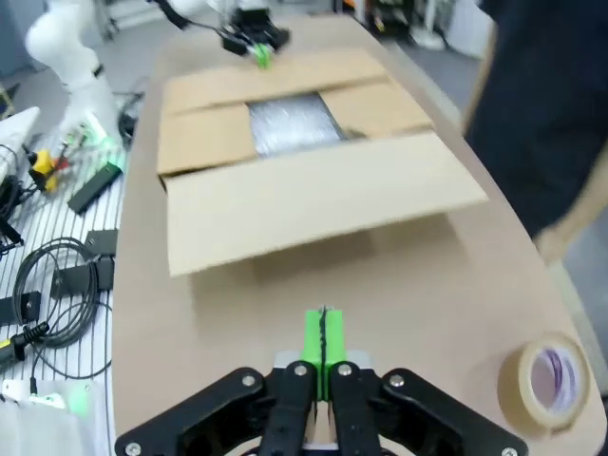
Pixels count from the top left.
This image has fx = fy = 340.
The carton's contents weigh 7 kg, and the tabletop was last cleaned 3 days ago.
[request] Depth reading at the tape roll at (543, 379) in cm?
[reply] Roughly 31.8 cm
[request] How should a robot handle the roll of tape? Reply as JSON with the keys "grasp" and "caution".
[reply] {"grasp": "pinch the ring wall with one finger inside the hole and one outside", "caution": "avoid touching any loose sticky end"}
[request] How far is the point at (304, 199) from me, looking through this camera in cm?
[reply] Roughly 33.9 cm
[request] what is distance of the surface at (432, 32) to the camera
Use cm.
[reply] Roughly 270.8 cm
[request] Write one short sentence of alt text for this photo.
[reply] A gripper with green fingertips faces a partly open cardboard box on a brown table, with a second robot gripper on the far side.
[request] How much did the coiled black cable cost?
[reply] Can't tell from the photo.
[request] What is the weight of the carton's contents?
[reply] The carton's contents weigh 7 kg.
